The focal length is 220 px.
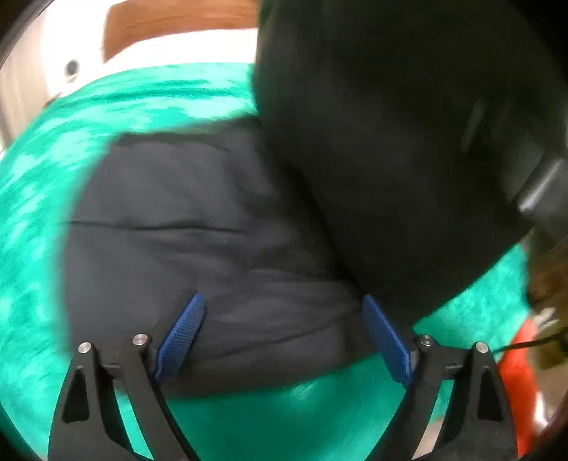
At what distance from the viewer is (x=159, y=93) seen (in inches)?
15.93

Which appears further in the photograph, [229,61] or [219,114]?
[229,61]

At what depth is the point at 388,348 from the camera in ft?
0.228

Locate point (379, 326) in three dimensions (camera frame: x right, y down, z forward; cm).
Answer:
(4.3, 4.0, 8.2)

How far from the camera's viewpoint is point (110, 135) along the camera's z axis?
0.919ft

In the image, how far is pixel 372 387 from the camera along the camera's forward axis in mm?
139

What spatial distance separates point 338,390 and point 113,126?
54.7cm

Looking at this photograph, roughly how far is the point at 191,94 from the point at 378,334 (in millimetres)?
591

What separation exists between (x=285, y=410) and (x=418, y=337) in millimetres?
118

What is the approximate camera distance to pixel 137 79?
0.459 metres

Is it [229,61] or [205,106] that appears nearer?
[205,106]

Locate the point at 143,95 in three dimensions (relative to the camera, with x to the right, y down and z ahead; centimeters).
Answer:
(-36.6, -37.1, 38.9)

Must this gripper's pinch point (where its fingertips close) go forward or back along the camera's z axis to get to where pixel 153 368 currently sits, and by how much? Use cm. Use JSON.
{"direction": "back", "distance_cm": 8.0}

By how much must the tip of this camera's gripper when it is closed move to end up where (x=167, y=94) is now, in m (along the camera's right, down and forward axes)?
(-0.295, -0.398, 0.276)

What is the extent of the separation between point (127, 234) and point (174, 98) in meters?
0.460

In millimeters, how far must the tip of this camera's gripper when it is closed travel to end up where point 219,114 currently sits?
387

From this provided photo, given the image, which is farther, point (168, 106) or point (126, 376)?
point (168, 106)

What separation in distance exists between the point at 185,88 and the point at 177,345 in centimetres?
62.0

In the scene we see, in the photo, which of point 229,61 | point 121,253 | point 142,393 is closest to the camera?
point 142,393

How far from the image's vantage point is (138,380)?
3.9cm

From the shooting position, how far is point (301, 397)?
0.128 m

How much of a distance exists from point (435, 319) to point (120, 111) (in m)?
0.683

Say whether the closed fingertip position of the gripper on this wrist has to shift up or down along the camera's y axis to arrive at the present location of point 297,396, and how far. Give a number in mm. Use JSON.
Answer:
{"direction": "down", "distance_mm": 86}

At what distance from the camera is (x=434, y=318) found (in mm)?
186

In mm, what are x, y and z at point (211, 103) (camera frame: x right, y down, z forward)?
(-159, -298, 402)

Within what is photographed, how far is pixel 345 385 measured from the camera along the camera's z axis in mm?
138

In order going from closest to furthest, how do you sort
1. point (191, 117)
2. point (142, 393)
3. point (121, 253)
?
point (142, 393), point (121, 253), point (191, 117)
